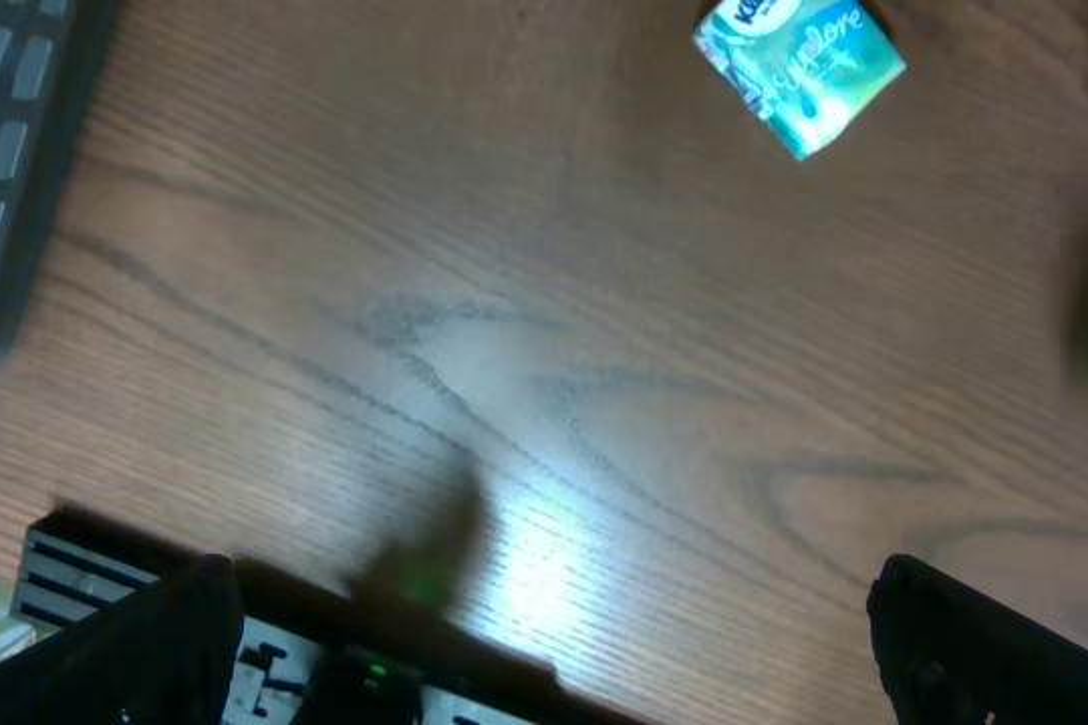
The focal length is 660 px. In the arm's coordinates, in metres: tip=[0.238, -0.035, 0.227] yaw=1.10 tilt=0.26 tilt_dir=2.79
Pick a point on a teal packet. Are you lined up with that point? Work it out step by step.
Teal packet: at (806, 57)
Where the gripper would land: (561, 335)
Error right in the image ≈ 0.099 m
Error up in the image ≈ 0.125 m
Image right, in the arm's axes = (cos(yaw), sin(yaw)) = (cos(1.10), sin(1.10)) = (0.454, 0.891)
Image up, in the arm's axes = (-sin(yaw), cos(yaw)) = (-0.891, 0.454)
Move = error right · image right + error up · image up = 0.099 · (0.454, 0.891) + 0.125 · (-0.891, 0.454) = (-0.066, 0.145) m
Target = tip + move = (0.238, -0.035) + (-0.066, 0.145) = (0.172, 0.110) m
Distance to move = √((-0.066)² + 0.145²) = 0.159 m
Lined up (within 0.02 m)? 0.159 ≥ 0.02, so no
